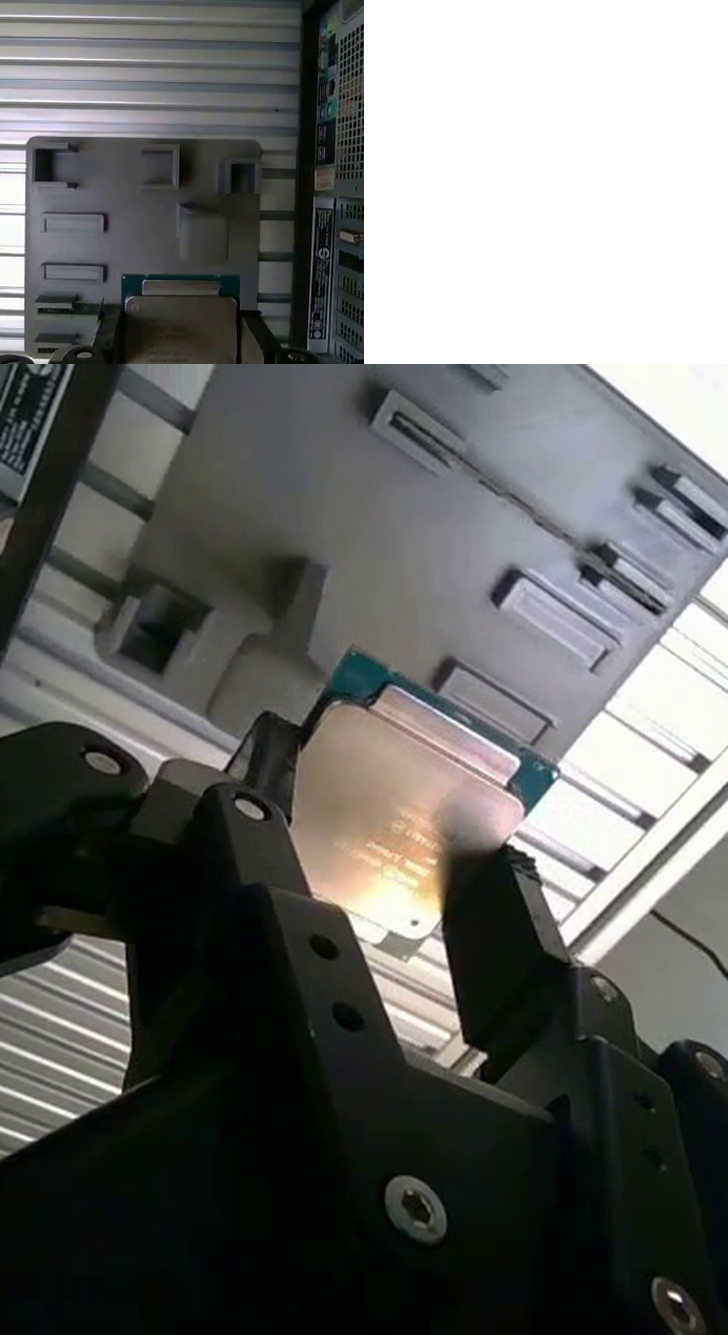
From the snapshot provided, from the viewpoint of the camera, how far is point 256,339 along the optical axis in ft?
0.443

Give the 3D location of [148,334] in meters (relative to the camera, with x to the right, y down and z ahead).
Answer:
(-0.013, 0.057, 0.154)

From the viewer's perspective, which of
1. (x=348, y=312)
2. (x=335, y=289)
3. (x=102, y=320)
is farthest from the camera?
(x=335, y=289)

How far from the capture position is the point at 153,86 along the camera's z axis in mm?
392

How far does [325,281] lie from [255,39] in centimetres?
23.1

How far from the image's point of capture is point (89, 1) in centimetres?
38.8

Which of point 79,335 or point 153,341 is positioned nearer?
point 153,341

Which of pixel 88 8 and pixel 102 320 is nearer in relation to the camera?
pixel 102 320

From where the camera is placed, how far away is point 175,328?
0.507 feet

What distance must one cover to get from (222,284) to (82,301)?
0.250 metres

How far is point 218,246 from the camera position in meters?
0.250

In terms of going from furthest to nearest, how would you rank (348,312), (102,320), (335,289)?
(335,289) > (348,312) > (102,320)

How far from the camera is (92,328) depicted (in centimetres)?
37.7

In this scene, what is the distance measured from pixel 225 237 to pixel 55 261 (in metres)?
0.195

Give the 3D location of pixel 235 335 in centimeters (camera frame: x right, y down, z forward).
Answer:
(2.0, 5.8, 15.6)

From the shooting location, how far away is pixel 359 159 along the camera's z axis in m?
0.306

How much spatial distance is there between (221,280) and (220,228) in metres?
0.086

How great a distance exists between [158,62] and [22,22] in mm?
133

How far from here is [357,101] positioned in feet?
1.028

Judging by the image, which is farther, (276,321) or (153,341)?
(276,321)

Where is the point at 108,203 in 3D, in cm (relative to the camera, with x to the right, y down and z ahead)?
(-6.8, 2.0, 38.1)

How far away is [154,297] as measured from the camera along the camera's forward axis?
0.506 ft

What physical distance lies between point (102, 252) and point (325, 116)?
0.230 m
